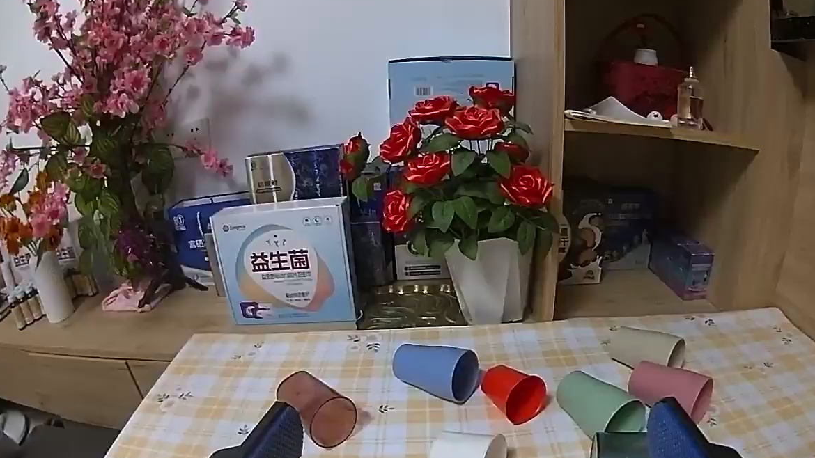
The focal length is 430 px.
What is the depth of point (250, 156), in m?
0.78
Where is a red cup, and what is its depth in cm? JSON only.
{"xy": [515, 393], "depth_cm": 54.5}
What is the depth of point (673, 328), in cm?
73.4
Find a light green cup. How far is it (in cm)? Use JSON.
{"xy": [597, 406], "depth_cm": 46.4}
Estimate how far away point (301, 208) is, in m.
0.72
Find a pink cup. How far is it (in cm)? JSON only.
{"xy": [650, 381], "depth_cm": 51.2}
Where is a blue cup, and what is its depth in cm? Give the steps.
Pixel: (446, 371)
Edges: (431, 393), (440, 346)
Size in the image = sqrt((440 - 431)**2 + (393 - 346)**2) = 48 px
Physical size ~ 6.4 cm
Depth = focal length * physical size / size in the image = 430 * 6.4 / 48 = 57.3 cm
